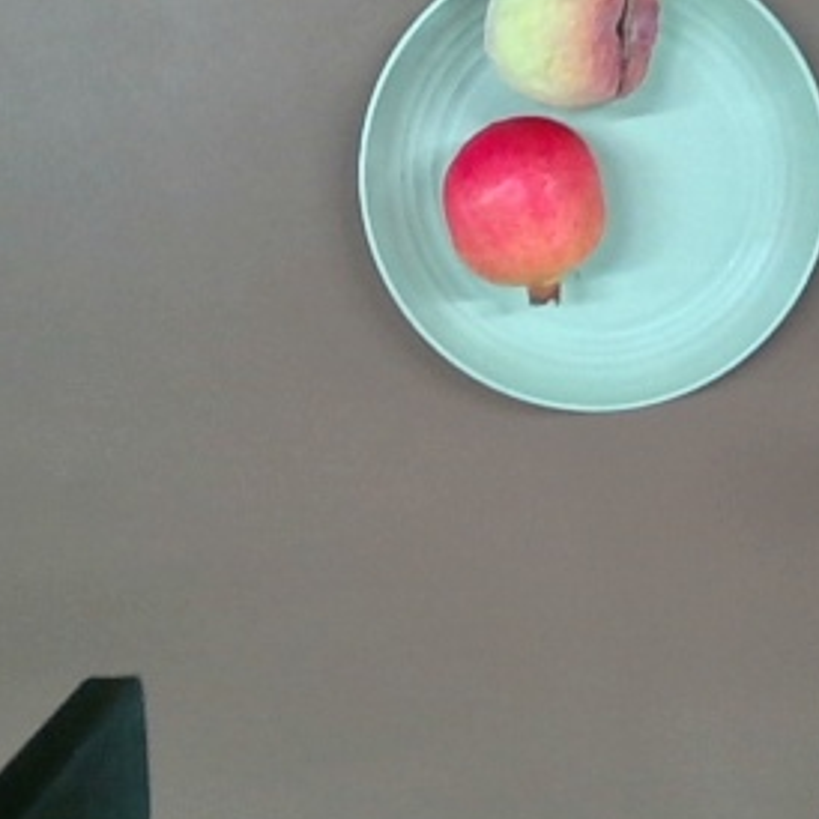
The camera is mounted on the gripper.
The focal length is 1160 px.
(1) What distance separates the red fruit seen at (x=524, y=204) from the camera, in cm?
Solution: About 49.7 cm.
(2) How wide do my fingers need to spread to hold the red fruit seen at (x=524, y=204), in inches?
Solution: About 2.9 in.
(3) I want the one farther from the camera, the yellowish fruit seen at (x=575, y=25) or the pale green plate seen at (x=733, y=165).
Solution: The pale green plate.
